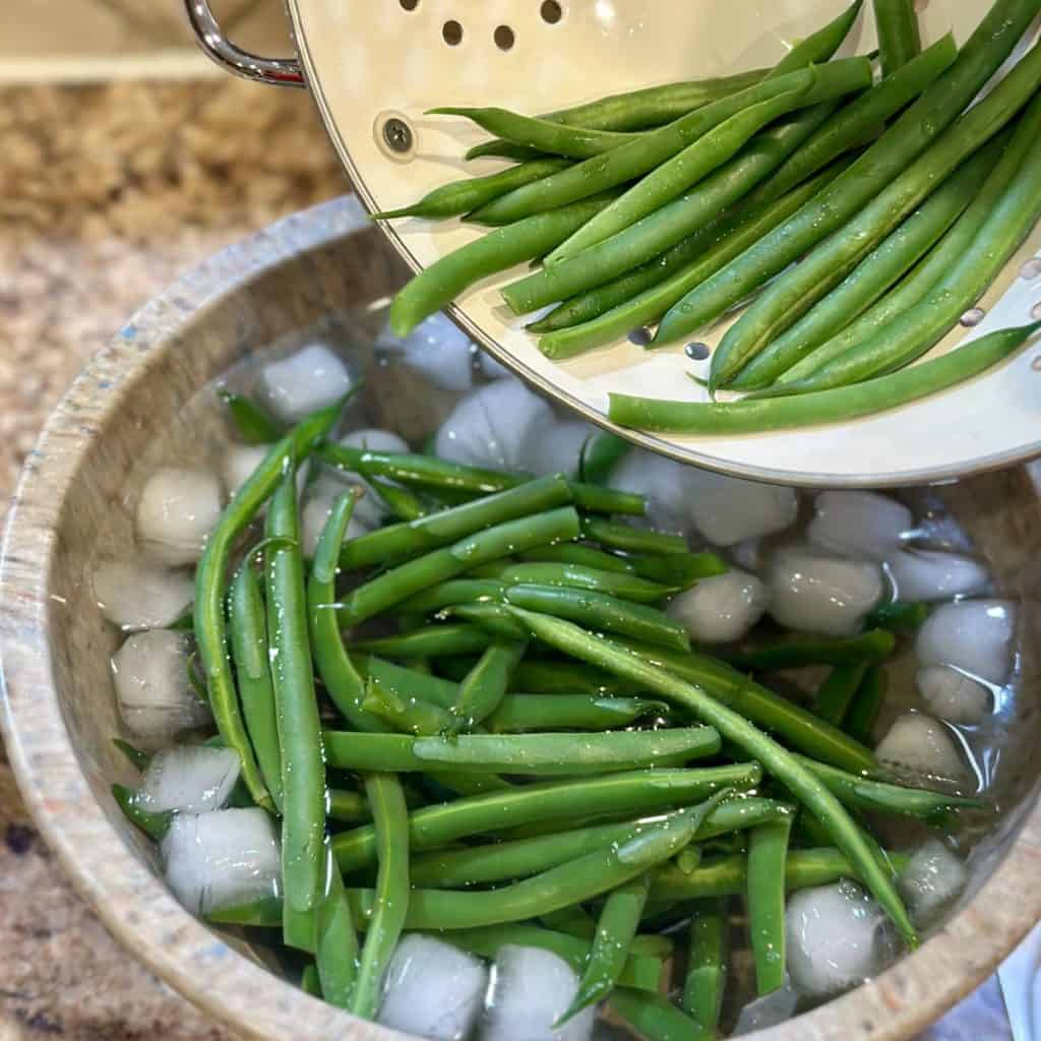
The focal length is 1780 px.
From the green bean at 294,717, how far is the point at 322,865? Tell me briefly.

About 0.038 m apart.

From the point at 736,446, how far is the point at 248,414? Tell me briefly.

About 0.154 m apart.

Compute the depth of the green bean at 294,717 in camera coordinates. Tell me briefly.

I'd estimate 0.443 m.

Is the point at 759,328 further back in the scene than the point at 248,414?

No

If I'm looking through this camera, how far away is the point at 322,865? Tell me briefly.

About 0.428 m.

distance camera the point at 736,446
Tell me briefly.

Looks like 0.424 m.

